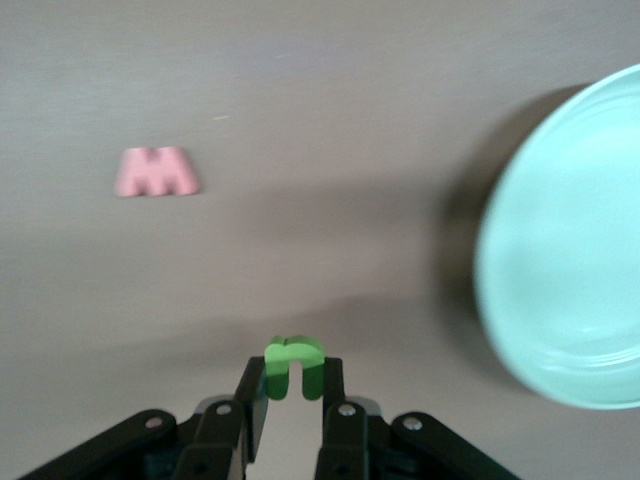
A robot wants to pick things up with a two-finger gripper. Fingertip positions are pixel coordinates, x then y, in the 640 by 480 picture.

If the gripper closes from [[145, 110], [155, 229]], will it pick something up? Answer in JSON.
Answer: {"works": true}

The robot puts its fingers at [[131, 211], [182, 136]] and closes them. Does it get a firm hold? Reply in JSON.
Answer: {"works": true}

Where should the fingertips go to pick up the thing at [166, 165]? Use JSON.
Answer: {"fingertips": [[154, 127], [163, 214]]}

